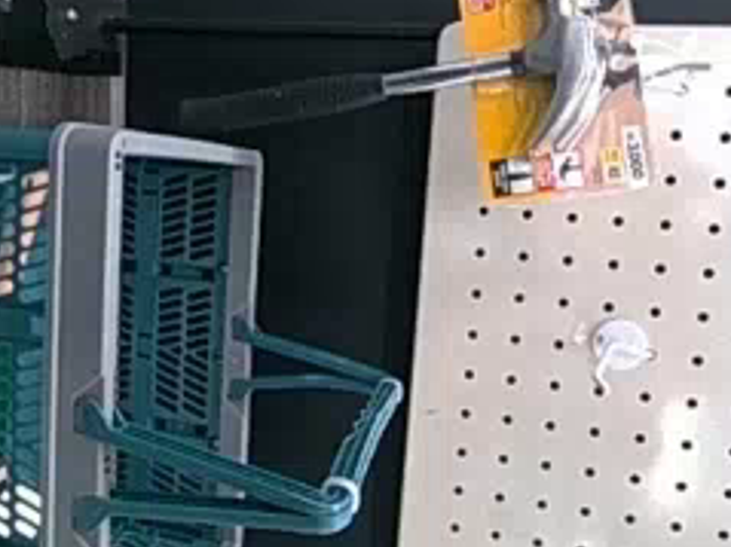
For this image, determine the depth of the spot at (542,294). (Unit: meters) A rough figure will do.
0.48
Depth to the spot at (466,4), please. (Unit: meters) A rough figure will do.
0.39
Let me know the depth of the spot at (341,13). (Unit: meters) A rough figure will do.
0.52
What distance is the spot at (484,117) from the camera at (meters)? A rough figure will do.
0.37
